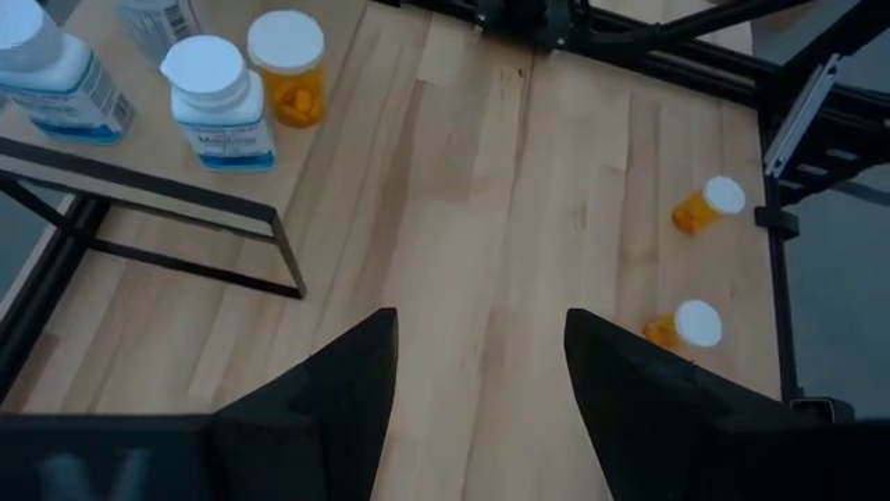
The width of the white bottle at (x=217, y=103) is 5cm.
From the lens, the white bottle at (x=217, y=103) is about 24cm away.
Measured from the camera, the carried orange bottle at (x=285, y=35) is 28cm away.
